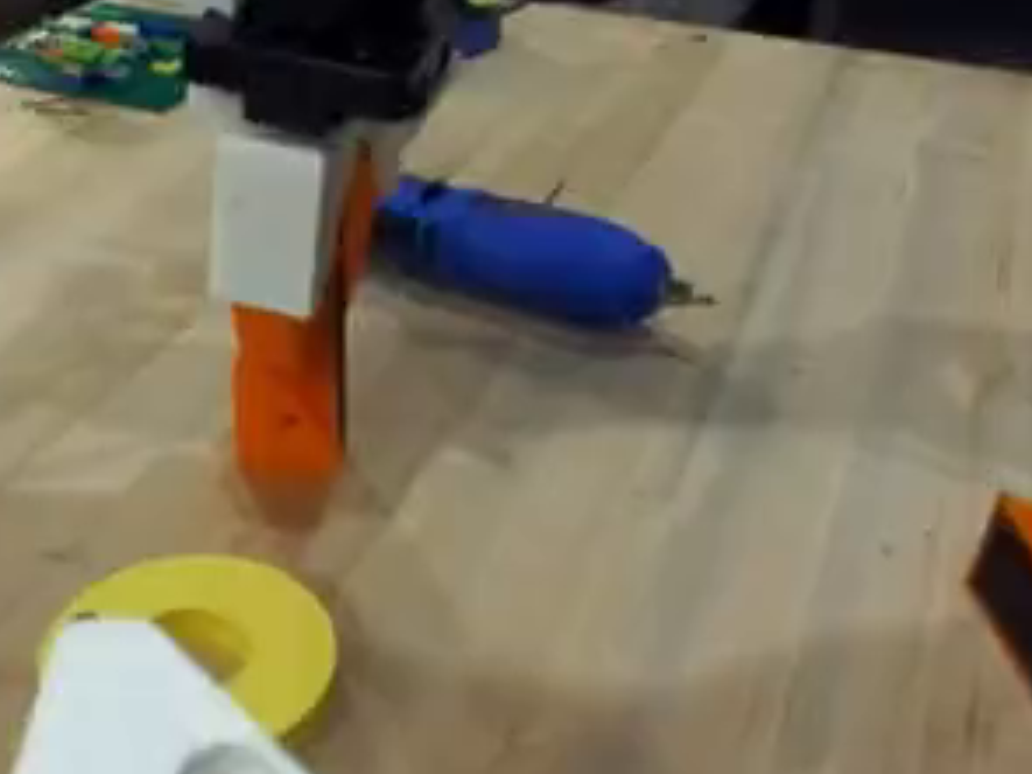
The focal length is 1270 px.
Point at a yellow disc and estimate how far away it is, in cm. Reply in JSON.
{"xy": [232, 607], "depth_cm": 39.6}
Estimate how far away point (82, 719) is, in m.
0.137
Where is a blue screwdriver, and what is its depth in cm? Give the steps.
Pixel: (526, 257)
Opposite edges: (529, 314), (555, 208)
Span in pixels = √((555 − 529)² + (314 − 208)²) = 109 px
True span ≈ 4.7 cm
Depth = focal length × true span / span in pixels = 1270 × 4.7 / 109 = 54.8 cm
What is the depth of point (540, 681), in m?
0.395
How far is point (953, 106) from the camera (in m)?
0.808
